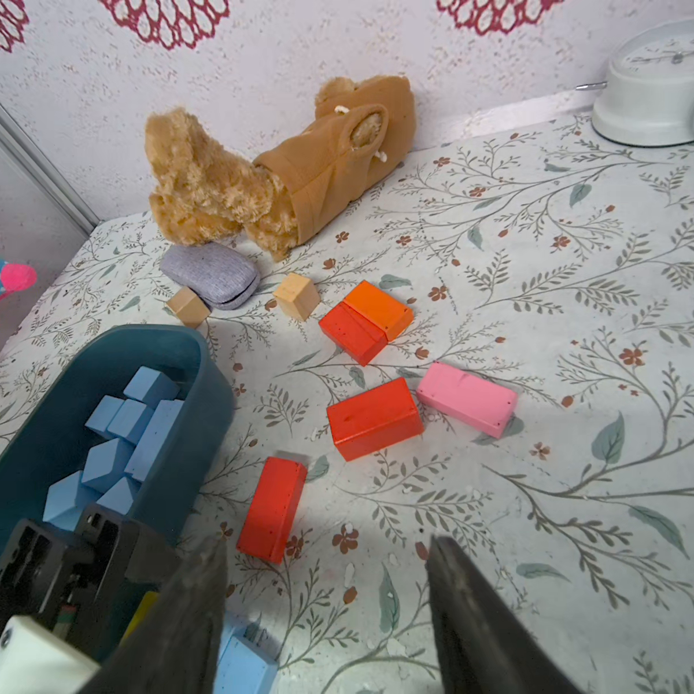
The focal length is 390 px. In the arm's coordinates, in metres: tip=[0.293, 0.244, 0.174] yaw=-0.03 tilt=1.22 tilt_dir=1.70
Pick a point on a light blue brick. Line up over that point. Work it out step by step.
Light blue brick: at (110, 456)
Where the gripper would land: (442, 642)
Offset right in the image: about -0.241 m
Offset up in the image: about 0.117 m
Image right, in the arm's axes = (cos(yaw), sin(yaw)) = (cos(-0.03), sin(-0.03)) = (1.000, -0.030)
Image up, in the arm's axes = (-sin(yaw), cos(yaw)) = (0.030, 1.000)
Move = offset right * image right + offset up * image up = -0.241 * (1.000, -0.030) + 0.117 * (0.030, 1.000) = (-0.237, 0.124) m
New position = tip + move = (0.293, 0.244) + (-0.237, 0.124) = (0.056, 0.368) m
Distance to move = sqrt((-0.237)^2 + 0.124^2) = 0.267 m
Lined up already (within 0.02 m)? 0.267 >= 0.02, so no
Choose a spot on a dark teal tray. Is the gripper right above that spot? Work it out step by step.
Dark teal tray: at (44, 454)
Where the gripper would land: (442, 642)
Offset right in the image: about -0.310 m
Offset up in the image: about 0.126 m
Image right, in the arm's axes = (cos(yaw), sin(yaw)) = (cos(-0.03), sin(-0.03)) = (1.000, -0.030)
Image up, in the arm's axes = (-sin(yaw), cos(yaw)) = (0.030, 1.000)
Move = offset right * image right + offset up * image up = -0.310 * (1.000, -0.030) + 0.126 * (0.030, 1.000) = (-0.306, 0.135) m
New position = tip + move = (0.293, 0.244) + (-0.306, 0.135) = (-0.013, 0.379) m
Distance to move = sqrt((-0.306)^2 + 0.135^2) = 0.334 m
Lined up (within 0.02 m)? 0.334 >= 0.02, so no
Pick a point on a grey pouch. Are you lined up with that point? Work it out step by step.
Grey pouch: at (206, 268)
Where the gripper would land: (442, 642)
Offset right in the image: about -0.187 m
Offset up in the image: about 0.306 m
Image right, in the arm's axes = (cos(yaw), sin(yaw)) = (cos(-0.03), sin(-0.03)) = (1.000, -0.030)
Image up, in the arm's axes = (-sin(yaw), cos(yaw)) = (0.030, 1.000)
Move = offset right * image right + offset up * image up = -0.187 * (1.000, -0.030) + 0.306 * (0.030, 1.000) = (-0.178, 0.312) m
New position = tip + move = (0.293, 0.244) + (-0.178, 0.312) = (0.115, 0.556) m
Distance to move = sqrt((-0.178)^2 + 0.312^2) = 0.359 m
Lined up (within 0.02 m)? 0.359 >= 0.02, so no
